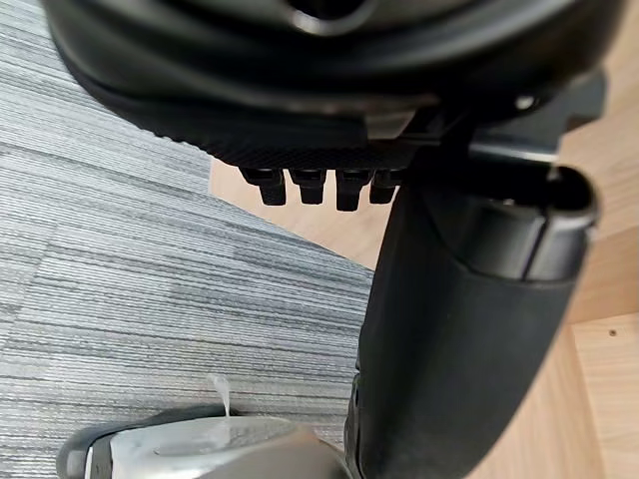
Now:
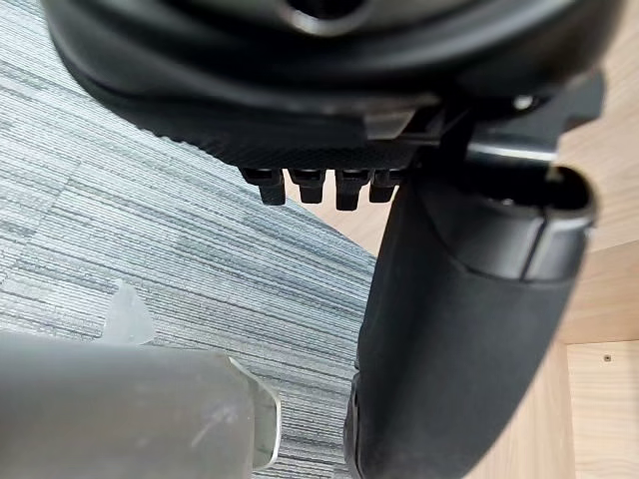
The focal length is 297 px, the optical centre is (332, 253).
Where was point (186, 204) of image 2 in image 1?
[173, 249]
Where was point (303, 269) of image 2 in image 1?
[302, 295]
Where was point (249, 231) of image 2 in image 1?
[241, 265]
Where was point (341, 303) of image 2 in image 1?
[346, 322]
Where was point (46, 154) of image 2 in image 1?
[19, 222]
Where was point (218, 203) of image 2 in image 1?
[205, 242]
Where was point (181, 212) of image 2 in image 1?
[169, 258]
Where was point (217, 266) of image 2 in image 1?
[215, 308]
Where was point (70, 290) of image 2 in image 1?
[67, 362]
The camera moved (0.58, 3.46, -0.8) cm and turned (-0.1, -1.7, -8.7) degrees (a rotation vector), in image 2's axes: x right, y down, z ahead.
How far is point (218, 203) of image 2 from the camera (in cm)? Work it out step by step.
In image 1: (205, 242)
Lens distortion: small
Without the rotation = (205, 242) rotated by (0.1, 1.7, 8.7) degrees = (218, 223)
Disparity in y = 223 - 203 = 20 px
Pixels from centre = 223 - 253 = -30 px
Depth = (focal length * move down - pixels from centre * move ahead) / disparity = (297 * 3.46 - (-30) * (-0.8)) / 20 = (1027.62 - 24) / 20 = 1003.62 / 20 = 50.2 cm
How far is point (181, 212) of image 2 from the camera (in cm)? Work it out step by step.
In image 1: (169, 258)
Lens distortion: small
Without the rotation = (169, 258) rotated by (0.1, 1.7, 8.7) degrees = (181, 234)
Disparity in y = 234 - 212 = 22 px
Pixels from centre = 234 - 253 = -19 px
Depth = (focal length * move down - pixels from centre * move ahead) / disparity = (297 * 3.46 - (-19) * (-0.8)) / 22 = (1027.62 - 15.2) / 22 = 1012.42 / 22 = 46.0 cm
